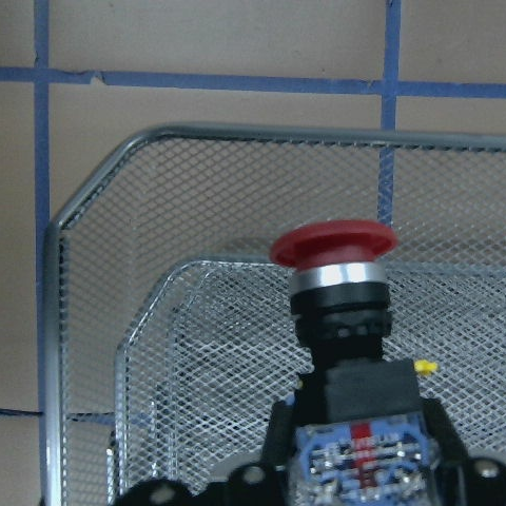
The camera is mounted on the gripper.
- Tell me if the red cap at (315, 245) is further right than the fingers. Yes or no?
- no
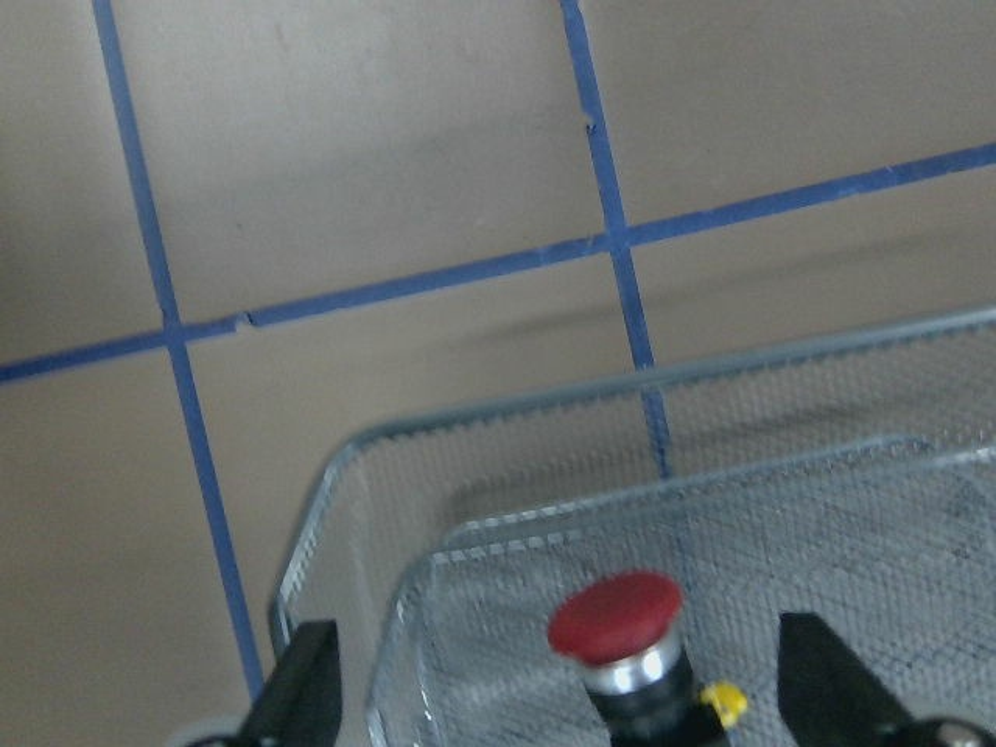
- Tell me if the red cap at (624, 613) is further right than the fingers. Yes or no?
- yes
